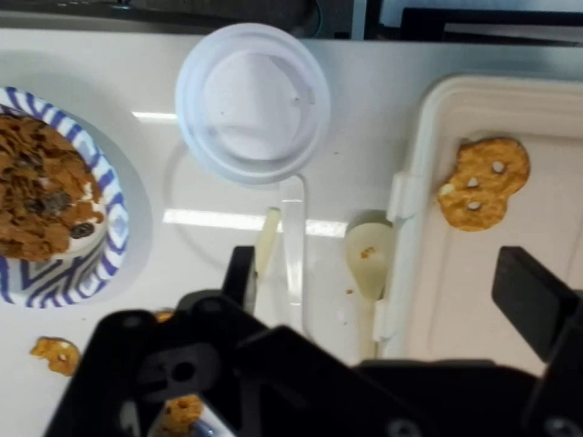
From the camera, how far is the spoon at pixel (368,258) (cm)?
30.2 cm
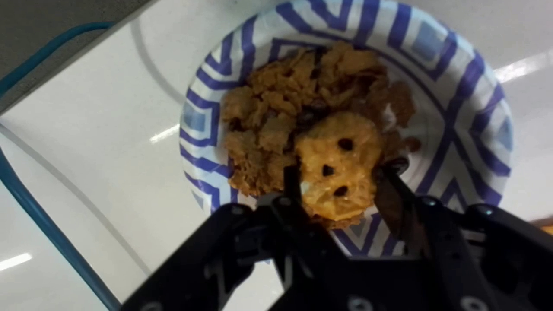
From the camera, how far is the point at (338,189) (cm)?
16.5 cm
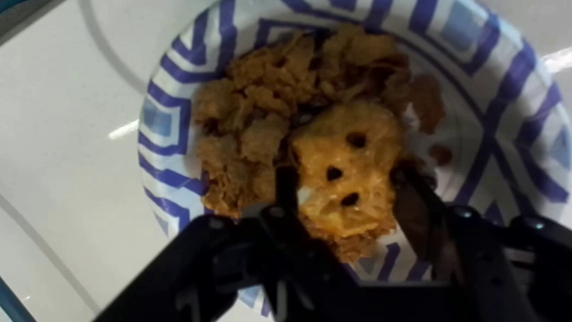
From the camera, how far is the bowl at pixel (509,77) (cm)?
11.5 cm
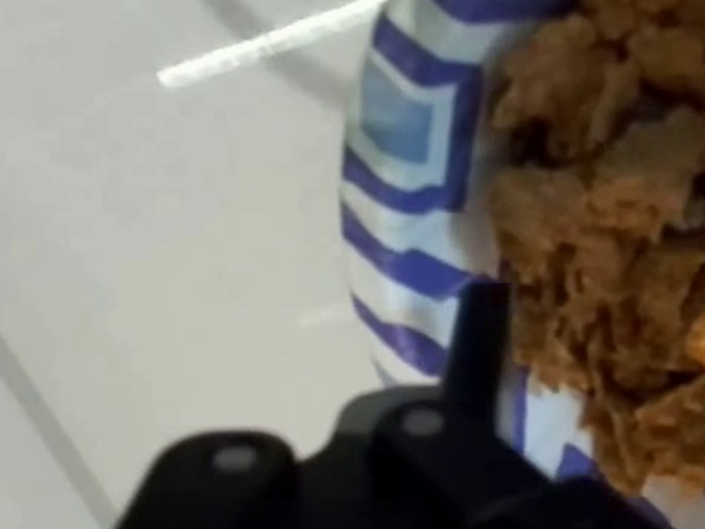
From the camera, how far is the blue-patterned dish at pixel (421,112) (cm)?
15.0 cm
